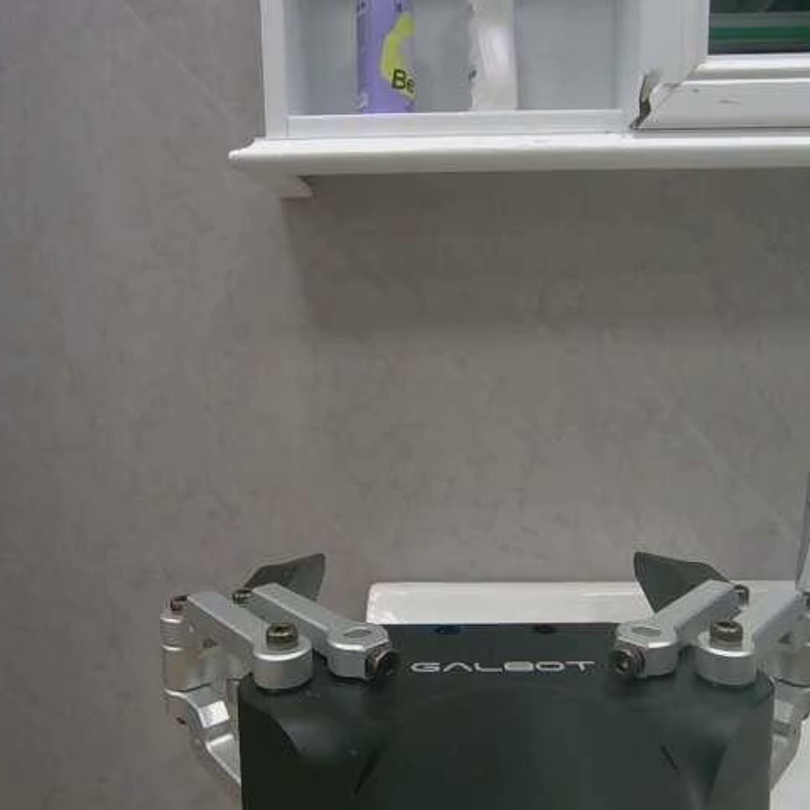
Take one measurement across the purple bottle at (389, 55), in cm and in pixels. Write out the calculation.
Physical span ≈ 4.1 cm
Edges: (359, 56), (413, 55)
Apparent span = √((413 − 359)² + (56 − 55)²) = 54 px
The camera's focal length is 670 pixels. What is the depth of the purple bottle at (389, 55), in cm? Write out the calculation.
Distance = focal length × physical span / apparent span = 670 × 4.1 / 54 = 50.9 cm
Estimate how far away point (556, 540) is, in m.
0.642
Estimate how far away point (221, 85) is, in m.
0.599
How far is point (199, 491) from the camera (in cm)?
65.2
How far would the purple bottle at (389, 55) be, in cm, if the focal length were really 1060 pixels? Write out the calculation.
Distance = focal length × physical span / apparent span = 1060 × 4.1 / 54 = 80.5 cm
